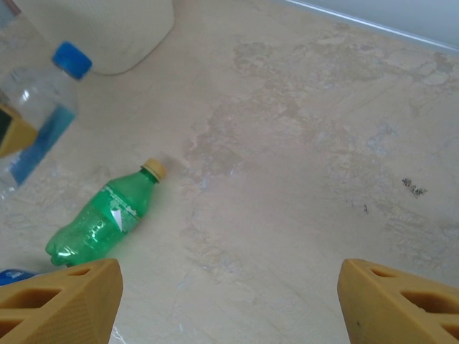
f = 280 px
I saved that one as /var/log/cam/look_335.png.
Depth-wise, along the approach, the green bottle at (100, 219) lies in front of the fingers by 19.0 centimeters.
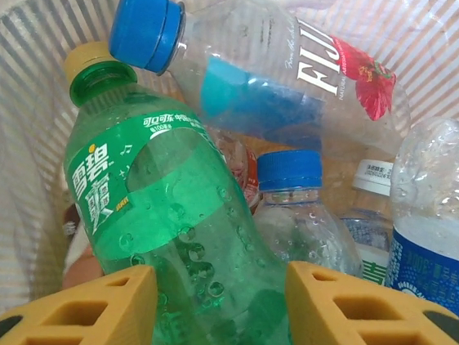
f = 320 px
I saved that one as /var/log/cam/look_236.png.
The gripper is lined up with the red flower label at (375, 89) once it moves 7.7 centimeters right and 3.5 centimeters up.
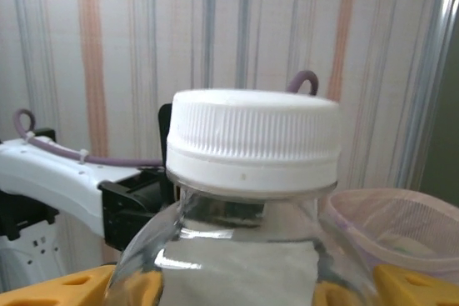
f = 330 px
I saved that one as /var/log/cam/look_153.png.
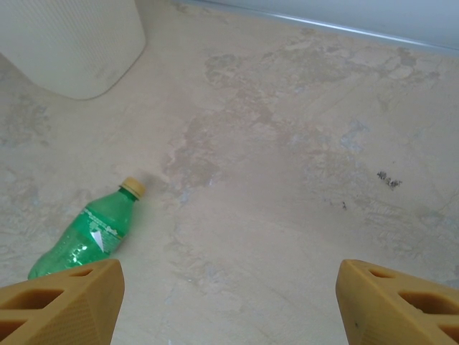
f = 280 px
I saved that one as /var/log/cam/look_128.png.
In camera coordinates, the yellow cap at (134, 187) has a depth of 36.2 centimeters.
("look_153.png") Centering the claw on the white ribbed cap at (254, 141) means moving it 0.2 centimeters right and 4.1 centimeters up.
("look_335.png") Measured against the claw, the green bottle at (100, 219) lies left.
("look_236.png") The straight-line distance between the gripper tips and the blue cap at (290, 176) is 7.1 centimeters.
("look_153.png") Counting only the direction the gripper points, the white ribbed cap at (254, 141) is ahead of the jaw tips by 0.6 centimeters.
